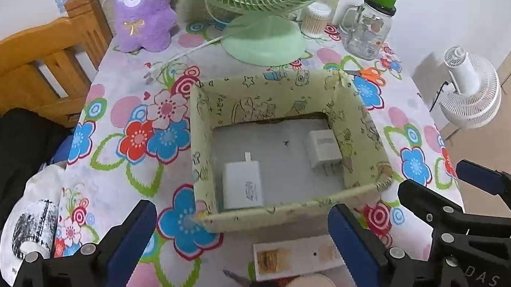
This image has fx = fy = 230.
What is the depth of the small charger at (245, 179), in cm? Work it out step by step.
Physical size: about 4.3 cm
Edges: (222, 182), (260, 178)
Apparent size = sqrt((260 - 222)^2 + (182 - 178)^2) = 38 px
Distance = focal length * physical size / apparent size = 230 * 4.3 / 38 = 26.0 cm
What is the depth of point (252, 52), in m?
0.397
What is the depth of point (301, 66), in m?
0.404
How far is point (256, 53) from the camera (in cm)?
39.6
